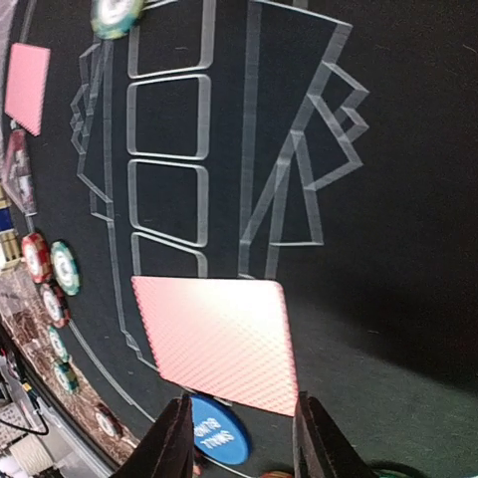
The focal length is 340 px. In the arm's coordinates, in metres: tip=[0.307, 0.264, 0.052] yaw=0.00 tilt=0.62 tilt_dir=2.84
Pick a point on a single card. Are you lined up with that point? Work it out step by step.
Single card: at (217, 339)
Spot straight below the gripper: (299, 354)
Error right in the picture ≈ -0.040 m
Error up in the picture ≈ -0.006 m (measured in the arm's xy plane; from this camera angle, the point appears above the landing spot)
Picture right, in the arm's axes = (cos(yaw), sin(yaw)) = (cos(0.00), sin(0.00)) = (1.000, 0.000)
Picture up, in the arm's axes = (-sin(yaw), cos(yaw)) = (0.000, 1.000)
Move = error right * picture right + error up * picture up = -0.040 * (1.000, 0.000) + (-0.006) * (0.000, 1.000) = (-0.040, -0.006) m
New position = tip + move = (0.307, 0.264) + (-0.040, -0.006) = (0.267, 0.258) m
Length of the move = sqrt((-0.040)^2 + (-0.006)^2) = 0.040 m
Lined up (within 0.02 m)? 0.040 >= 0.02, so no
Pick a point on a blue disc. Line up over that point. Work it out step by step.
Blue disc: at (212, 438)
Spot straight below the gripper: (299, 354)
Error right in the picture ≈ -0.046 m
Error up in the picture ≈ -0.075 m
Picture right, in the arm's axes = (cos(yaw), sin(yaw)) = (cos(0.00), sin(0.00)) = (1.000, 0.000)
Picture up, in the arm's axes = (-sin(yaw), cos(yaw)) = (0.000, 1.000)
Move = error right * picture right + error up * picture up = -0.046 * (1.000, 0.000) + (-0.075) * (0.000, 1.000) = (-0.046, -0.075) m
New position = tip + move = (0.307, 0.264) + (-0.046, -0.075) = (0.261, 0.189) m
Length of the move = sqrt((-0.046)^2 + (-0.075)^2) = 0.088 m
Lined up before the move (within 0.02 m)? 0.088 >= 0.02, so no
